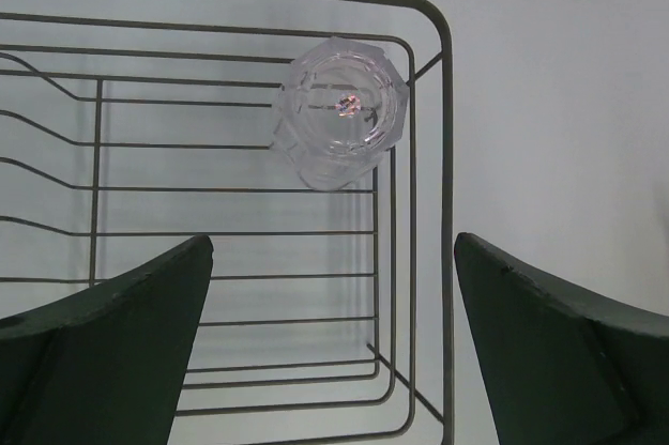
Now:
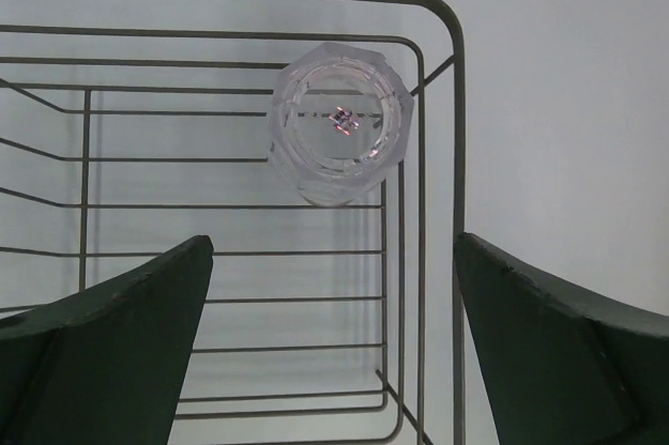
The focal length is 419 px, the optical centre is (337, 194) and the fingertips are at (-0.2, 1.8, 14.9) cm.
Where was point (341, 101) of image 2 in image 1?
[340, 93]
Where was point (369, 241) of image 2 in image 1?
[361, 222]
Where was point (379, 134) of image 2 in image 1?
[374, 122]
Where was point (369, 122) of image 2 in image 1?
[361, 115]
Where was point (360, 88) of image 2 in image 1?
[355, 82]
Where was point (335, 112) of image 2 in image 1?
[340, 99]
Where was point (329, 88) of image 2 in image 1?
[327, 82]
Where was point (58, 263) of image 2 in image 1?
[66, 242]
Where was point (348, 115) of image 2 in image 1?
[352, 101]
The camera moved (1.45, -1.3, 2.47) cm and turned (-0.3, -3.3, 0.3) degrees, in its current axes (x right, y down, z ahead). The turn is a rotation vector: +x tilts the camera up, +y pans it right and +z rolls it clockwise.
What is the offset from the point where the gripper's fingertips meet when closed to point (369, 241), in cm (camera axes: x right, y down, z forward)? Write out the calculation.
In image 1: (361, 222)
Lens distortion: small
With the camera's turn undone = (361, 222) rotated by (0.3, 3.3, -0.3) degrees = (385, 220)
Disparity in y = 220 - 241 = -21 px
Pixels from centre = 220 - 194 = 26 px
Depth = (focal length * move down - pixels from centre * move ahead) / disparity = (419 * (-1.3) - 26 * 2.47) / (-21) = (-544.7 - 64.22) / (-21) = -608.92 / (-21) = 29.0 cm
Right of the camera = (x - centre x) * depth / focal length = (369 - 337) * 29.0 / 419 = 2.2 cm
Down from the camera = (y - centre y) * depth / focal length = (241 - 194) * 29.0 / 419 = 3.3 cm
From the fingertips = (right, down, depth) - fingertips = (2.2, 3.3, 29.0) - (-0.2, 1.8, 14.9) = (2.4, 1.5, 14.1) cm
Between the fingers? no
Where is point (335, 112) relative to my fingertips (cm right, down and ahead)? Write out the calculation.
In image 1: (340, 99)
Lens distortion: small
With the camera's turn undone = (340, 99) rotated by (0.3, 3.3, -0.3) degrees = (364, 96)
Disparity in x = 364 - 335 = 29 px
Pixels from centre = 364 - 337 = 27 px
Depth = (focal length * move right - pixels from centre * move ahead) / disparity = (419 * 1.45 - 27 * 2.47) / 29 = (607.55 - 66.69) / 29 = 540.86 / 29 = 18.7 cm
Right of the camera = (x - centre x) * depth / focal length = (335 - 337) * 18.7 / 419 = -0.1 cm
Down from the camera = (y - centre y) * depth / focal length = (112 - 194) * 18.7 / 419 = -3.7 cm
From the fingertips = (right, down, depth) - fingertips = (-0.1, -3.7, 18.7) - (-0.2, 1.8, 14.9) = (0.1, -5.5, 3.8) cm
Between the fingers? no
